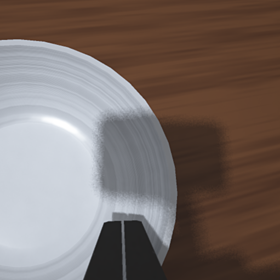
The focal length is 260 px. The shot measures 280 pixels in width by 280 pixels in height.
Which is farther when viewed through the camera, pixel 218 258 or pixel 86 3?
pixel 86 3

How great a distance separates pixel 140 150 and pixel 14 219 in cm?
6.7

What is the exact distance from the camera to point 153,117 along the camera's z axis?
121mm

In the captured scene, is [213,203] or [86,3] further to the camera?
[86,3]

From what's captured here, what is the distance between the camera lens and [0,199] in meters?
0.119

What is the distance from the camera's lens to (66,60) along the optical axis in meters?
0.123

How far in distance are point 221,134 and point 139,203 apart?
74 mm

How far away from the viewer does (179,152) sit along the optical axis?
6.09 inches

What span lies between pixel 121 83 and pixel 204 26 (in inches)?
4.00

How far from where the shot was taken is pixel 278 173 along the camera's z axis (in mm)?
167

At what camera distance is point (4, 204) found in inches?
4.67

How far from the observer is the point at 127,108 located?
0.417 feet

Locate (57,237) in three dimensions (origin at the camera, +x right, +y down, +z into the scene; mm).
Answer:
(-39, 46, 120)

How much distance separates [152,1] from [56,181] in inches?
5.55

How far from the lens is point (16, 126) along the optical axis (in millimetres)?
131

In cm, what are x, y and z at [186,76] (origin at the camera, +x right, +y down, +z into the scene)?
(3.0, -4.1, 17.3)

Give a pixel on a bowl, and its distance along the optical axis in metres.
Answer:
[33, 166], 0.127 metres
